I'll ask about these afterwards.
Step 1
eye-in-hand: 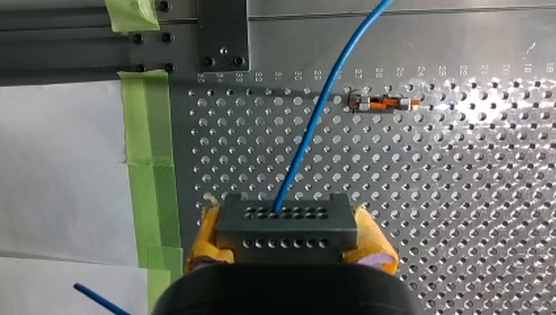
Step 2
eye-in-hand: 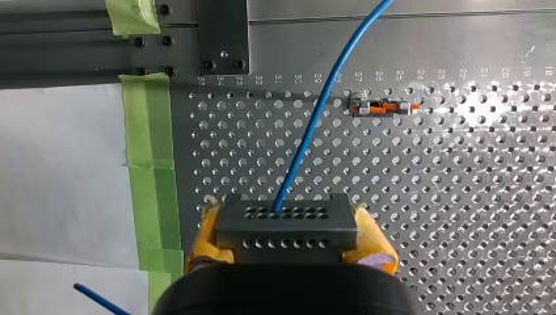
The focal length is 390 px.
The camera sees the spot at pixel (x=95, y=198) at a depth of 44.1 cm.
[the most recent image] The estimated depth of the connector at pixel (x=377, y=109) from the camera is 24.5 cm.
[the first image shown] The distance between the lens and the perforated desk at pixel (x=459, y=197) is 40.9 cm.
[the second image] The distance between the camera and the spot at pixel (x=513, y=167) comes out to 39.9 cm.
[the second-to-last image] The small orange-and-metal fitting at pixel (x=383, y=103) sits 24.4 cm from the camera.
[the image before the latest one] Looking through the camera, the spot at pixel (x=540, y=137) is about 39.2 cm away.
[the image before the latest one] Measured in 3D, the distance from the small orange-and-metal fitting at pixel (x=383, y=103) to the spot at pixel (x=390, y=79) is 16.1 cm.
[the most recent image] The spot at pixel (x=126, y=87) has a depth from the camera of 41.4 cm.
